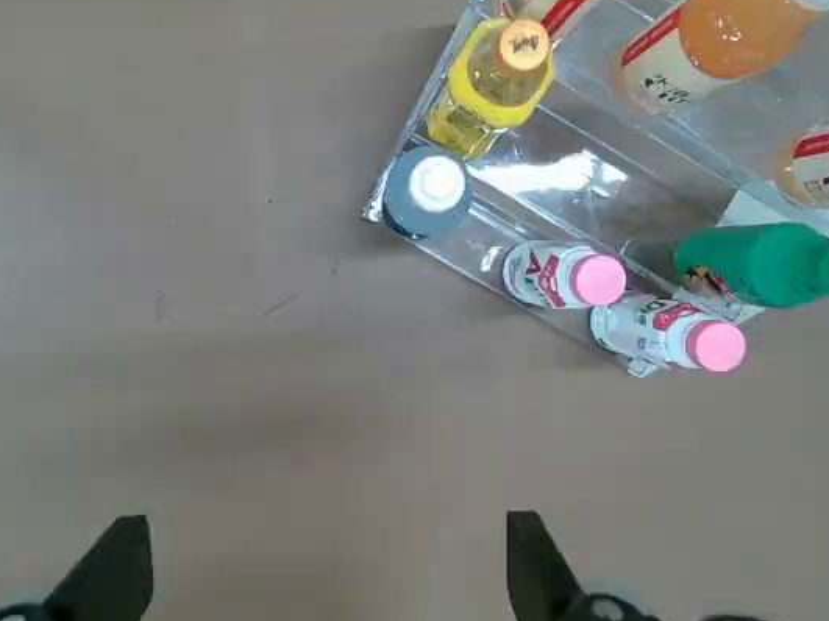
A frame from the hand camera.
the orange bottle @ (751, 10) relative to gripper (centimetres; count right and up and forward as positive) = [+20.3, +18.6, +17.2]
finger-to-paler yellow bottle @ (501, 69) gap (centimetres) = 28.3
